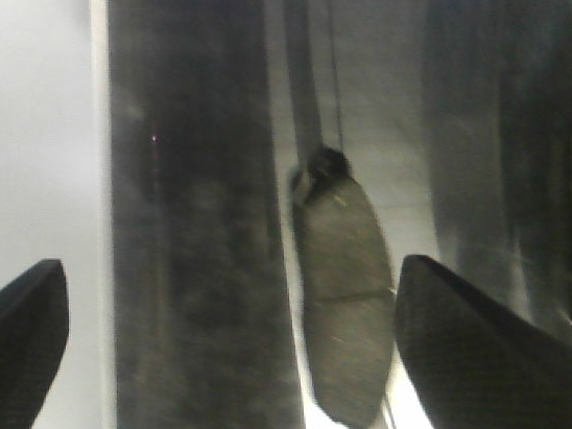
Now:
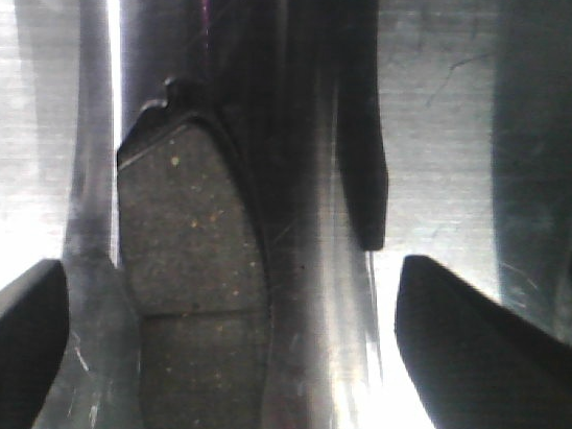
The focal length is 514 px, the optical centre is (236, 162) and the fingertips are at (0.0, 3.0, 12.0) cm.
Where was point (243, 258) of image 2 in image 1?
[379, 256]
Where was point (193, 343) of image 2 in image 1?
[350, 318]
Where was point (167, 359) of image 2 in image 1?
[335, 331]
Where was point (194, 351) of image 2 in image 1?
[351, 323]
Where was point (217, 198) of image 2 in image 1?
[363, 220]
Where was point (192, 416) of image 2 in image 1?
[354, 374]
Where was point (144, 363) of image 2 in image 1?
[321, 335]
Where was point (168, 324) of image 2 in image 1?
[335, 305]
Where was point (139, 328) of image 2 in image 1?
[316, 310]
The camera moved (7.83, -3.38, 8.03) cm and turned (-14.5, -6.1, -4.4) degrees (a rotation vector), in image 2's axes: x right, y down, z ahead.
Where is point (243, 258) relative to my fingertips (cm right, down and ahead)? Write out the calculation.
Same point in image 1: (379, 256)
Lens distortion: small
With the camera's turn undone = (379, 256) rotated by (14.5, 6.1, 4.4) degrees = (434, 139)
Parallax in x = 434 - 243 = 191 px
Pixels from centre = 434 - 236 = 198 px
Depth = (focal length * move right - pixels from centre * move ahead) / parallax = (514 * 7.83 - 198 * 8.03) / 191 = (4024.62 - 1589.94) / 191 = 2434.68 / 191 = 12.7 cm
Right of the camera = (x - centre x) * depth / focal length = (243 - 236) * 12.7 / 514 = 0.2 cm
Down from the camera = (y - centre y) * depth / focal length = (258 - 162) * 12.7 / 514 = 2.4 cm
Offset = (right, down, depth) - fingertips = (0.2, 2.4, 12.7) - (0.0, 3.0, 12.0) = (0.2, -0.6, 0.7) cm
Between the fingers? maybe
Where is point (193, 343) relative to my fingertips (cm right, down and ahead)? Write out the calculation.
Same point in image 1: (350, 318)
Lens distortion: small
With the camera's turn undone = (350, 318) rotated by (14.5, 6.1, 4.4) degrees = (395, 196)
Parallax in x = 395 - 193 = 202 px
Pixels from centre = 395 - 236 = 159 px
Depth = (focal length * move right - pixels from centre * move ahead) / parallax = (514 * 7.83 - 159 * 8.03) / 202 = (4024.62 - 1276.77) / 202 = 2747.85 / 202 = 13.6 cm
Right of the camera = (x - centre x) * depth / focal length = (193 - 236) * 13.6 / 514 = -1.1 cm
Down from the camera = (y - centre y) * depth / focal length = (343 - 162) * 13.6 / 514 = 4.8 cm
Offset = (right, down, depth) - fingertips = (-1.1, 4.8, 13.6) - (0.0, 3.0, 12.0) = (-1.1, 1.8, 1.6) cm
Between the fingers? no
